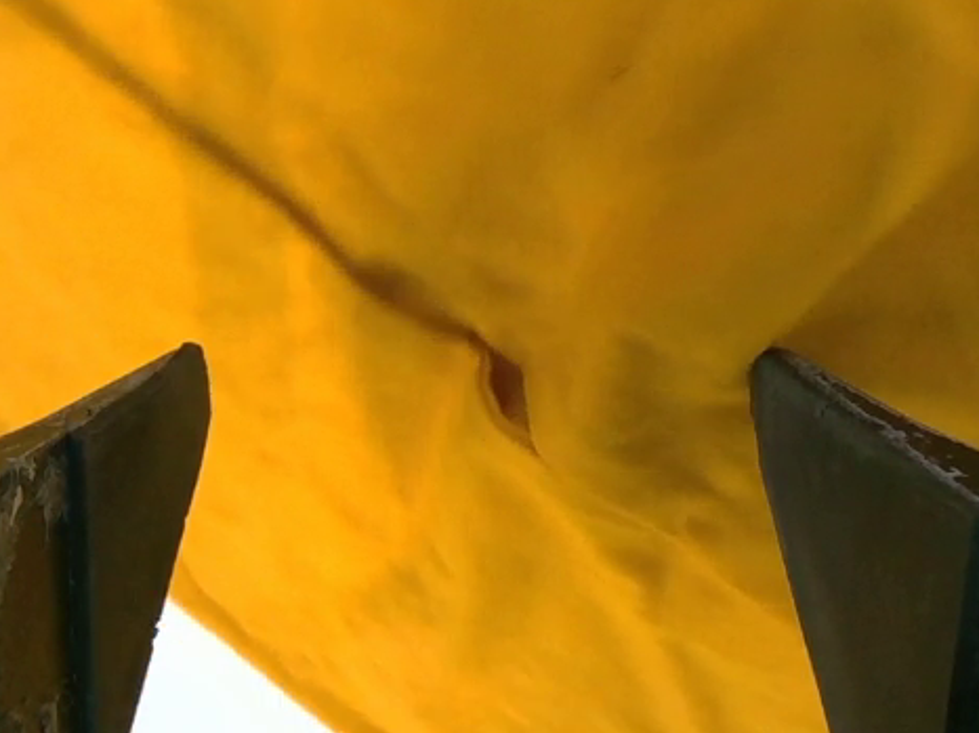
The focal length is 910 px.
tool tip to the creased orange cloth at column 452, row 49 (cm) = 5.3
